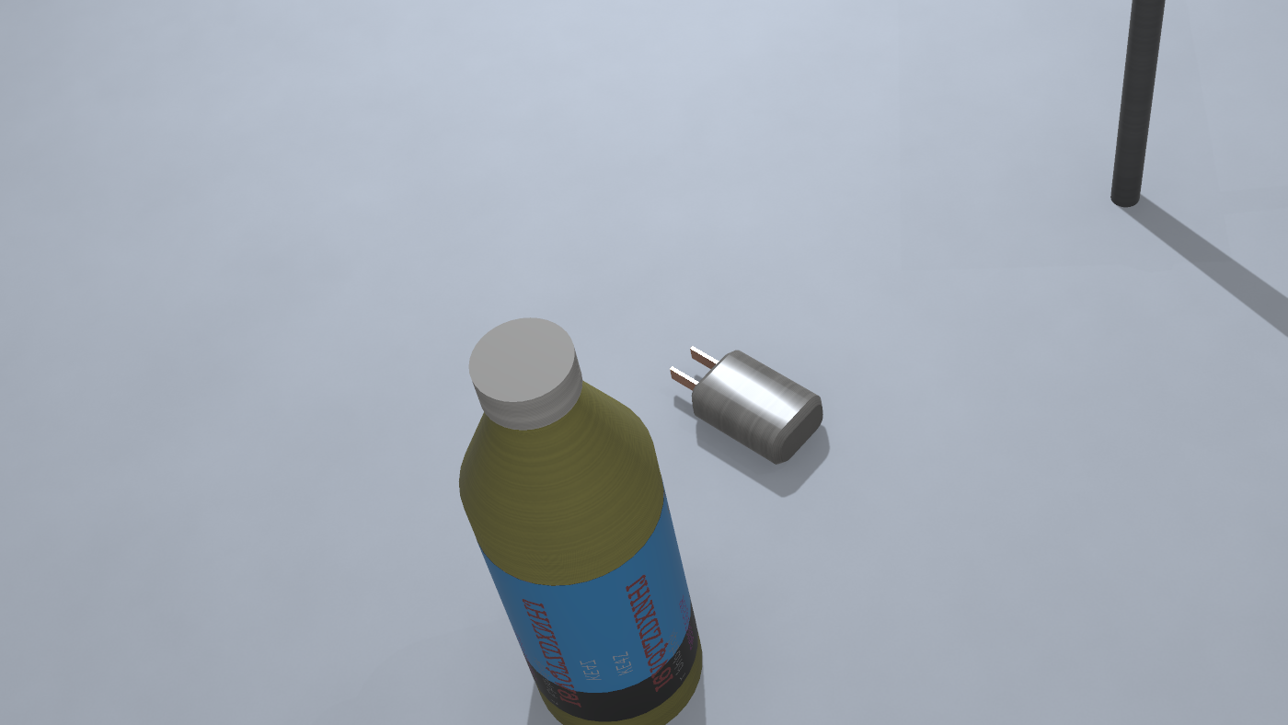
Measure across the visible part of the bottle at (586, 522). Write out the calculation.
Real size ≈ 5.8 cm
Opposite edges: (480, 548), (667, 503)
Size in pixels = √((667 − 480)² + (548 − 503)²) = 192 px
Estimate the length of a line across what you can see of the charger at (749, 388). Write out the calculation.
Real size ≈ 3.1 cm
Opposite edges: (723, 432), (764, 365)
Size in pixels = √((764 − 723)² + (432 − 365)²) = 79 px
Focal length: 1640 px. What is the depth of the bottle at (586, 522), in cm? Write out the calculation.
Depth = focal length × real size / size in pixels = 1640 × 5.8 / 192 = 49.5 cm
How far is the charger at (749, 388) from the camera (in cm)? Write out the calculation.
Depth = focal length × real size / size in pixels = 1640 × 3.1 / 79 = 64.4 cm
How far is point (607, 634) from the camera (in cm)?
51.8
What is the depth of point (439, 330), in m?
0.706
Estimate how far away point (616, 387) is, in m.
0.673
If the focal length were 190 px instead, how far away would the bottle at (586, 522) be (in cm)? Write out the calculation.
Depth = focal length × real size / size in pixels = 190 × 5.8 / 192 = 5.7 cm
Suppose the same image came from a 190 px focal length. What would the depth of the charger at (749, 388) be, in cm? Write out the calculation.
Depth = focal length × real size / size in pixels = 190 × 3.1 / 79 = 7.5 cm
